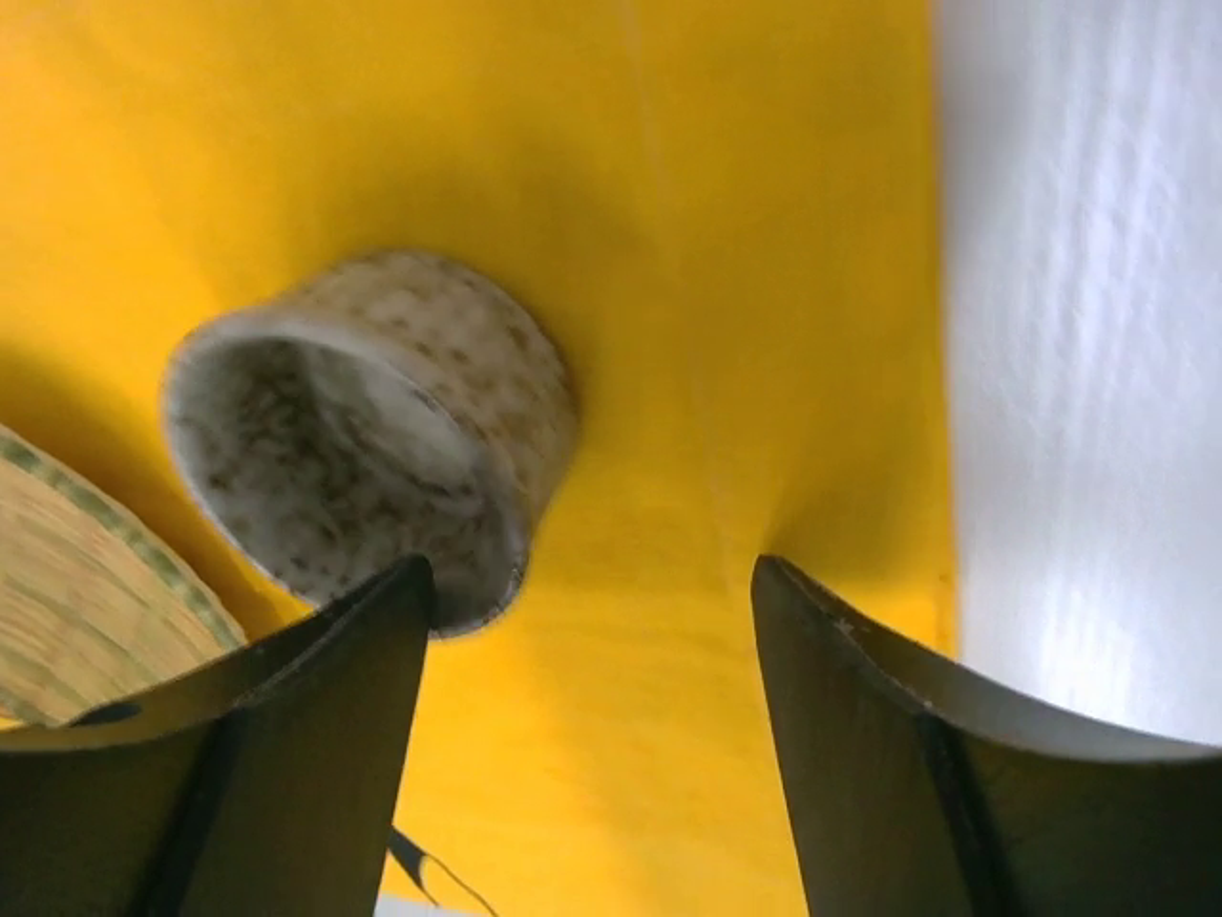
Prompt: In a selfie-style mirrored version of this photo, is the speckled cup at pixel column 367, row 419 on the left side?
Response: no

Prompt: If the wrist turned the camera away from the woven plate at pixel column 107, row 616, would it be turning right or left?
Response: right

